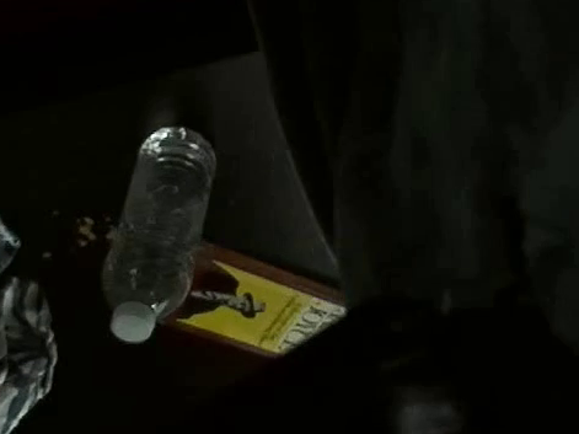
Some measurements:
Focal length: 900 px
Locate a bottle with one point.
x=161, y=234
Can you tell how far the surface at x=47, y=106 is from the camera (cm)? Leave out the unit.
75.0
